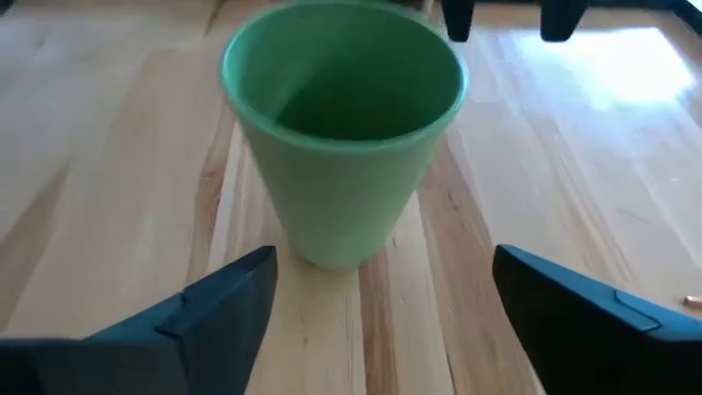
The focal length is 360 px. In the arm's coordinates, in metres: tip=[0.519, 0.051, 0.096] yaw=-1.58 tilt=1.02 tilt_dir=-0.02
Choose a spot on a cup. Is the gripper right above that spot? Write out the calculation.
Cup: at (342, 154)
Going straight down, the gripper lands at: (372, 349)
Offset right in the picture: about -0.016 m
Offset up in the picture: about 0.023 m
Picture right, in the arm's axes = (cos(yaw), sin(yaw)) = (cos(-1.58), sin(-1.58)) = (-0.009, -1.000)
Picture up, in the arm's axes = (-sin(yaw), cos(yaw)) = (1.000, -0.009)
Move = offset right * picture right + offset up * picture up = -0.016 * (-0.009, -1.000) + 0.023 * (1.000, -0.009) = (0.023, 0.016) m
Target = tip + move = (0.519, 0.051) + (0.023, 0.016) = (0.542, 0.067) m
Distance to move = sqrt(0.023^2 + 0.016^2) = 0.028 m
Lined up (within 0.02 m)? 0.028 >= 0.02, so no
